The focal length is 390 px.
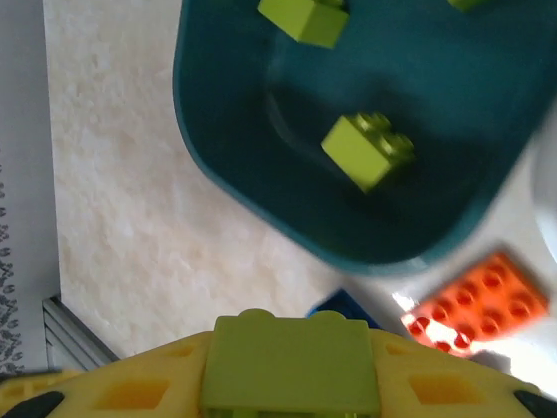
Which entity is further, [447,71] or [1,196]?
[1,196]

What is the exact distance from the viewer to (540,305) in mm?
167

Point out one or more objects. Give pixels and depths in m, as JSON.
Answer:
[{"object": "green brick", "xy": [291, 362], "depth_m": 0.073}, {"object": "teal tub", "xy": [216, 147], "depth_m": 0.211}]

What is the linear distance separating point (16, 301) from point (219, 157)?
528 mm

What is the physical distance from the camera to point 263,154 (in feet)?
0.735

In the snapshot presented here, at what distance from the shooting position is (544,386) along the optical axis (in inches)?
7.16

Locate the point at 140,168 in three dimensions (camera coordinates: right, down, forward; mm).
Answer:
(-126, -37, 362)

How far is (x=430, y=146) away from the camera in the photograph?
189 mm

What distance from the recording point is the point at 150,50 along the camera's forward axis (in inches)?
12.56

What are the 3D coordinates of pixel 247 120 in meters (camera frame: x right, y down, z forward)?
(-0.018, -0.052, 0.232)

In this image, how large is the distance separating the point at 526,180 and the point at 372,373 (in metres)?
0.141

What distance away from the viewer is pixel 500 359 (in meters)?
0.192

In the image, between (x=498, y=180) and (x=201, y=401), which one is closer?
(x=201, y=401)

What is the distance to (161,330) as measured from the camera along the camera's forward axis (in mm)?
395

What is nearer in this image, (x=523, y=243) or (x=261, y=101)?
(x=523, y=243)

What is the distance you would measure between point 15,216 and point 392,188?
53.2 cm

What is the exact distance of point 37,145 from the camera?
525 mm

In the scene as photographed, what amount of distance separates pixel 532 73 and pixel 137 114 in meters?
0.300
